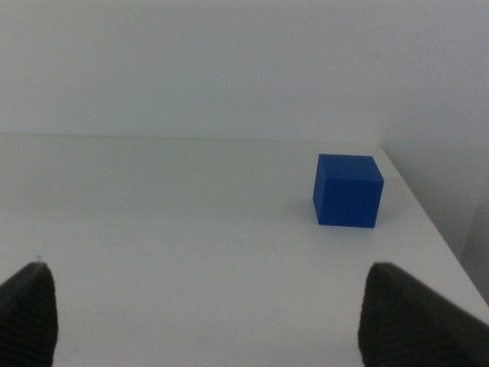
- need to line the fingers up with the blue cube, which way, left or right?
- right
